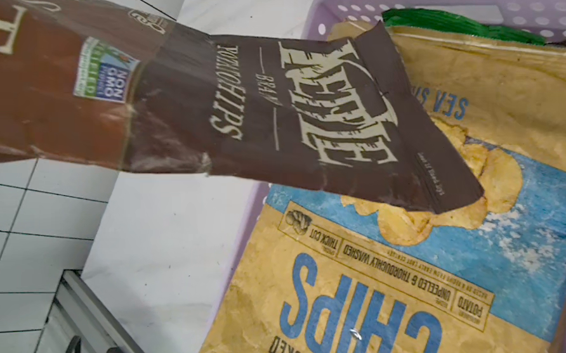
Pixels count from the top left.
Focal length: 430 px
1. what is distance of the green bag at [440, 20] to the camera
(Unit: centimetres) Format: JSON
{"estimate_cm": 28.3}
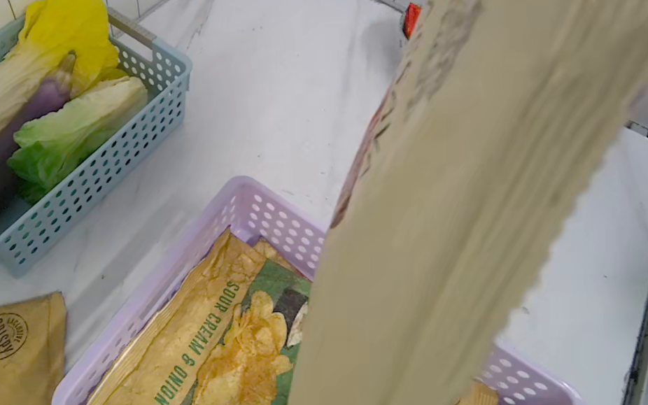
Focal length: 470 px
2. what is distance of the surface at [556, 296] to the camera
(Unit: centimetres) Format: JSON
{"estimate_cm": 57.5}
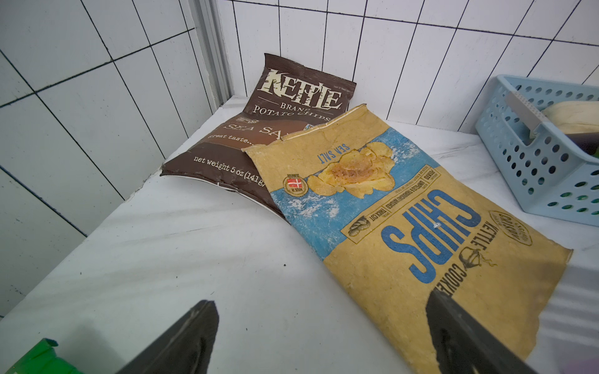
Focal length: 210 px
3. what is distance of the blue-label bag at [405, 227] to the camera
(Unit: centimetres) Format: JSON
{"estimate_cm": 19.7}
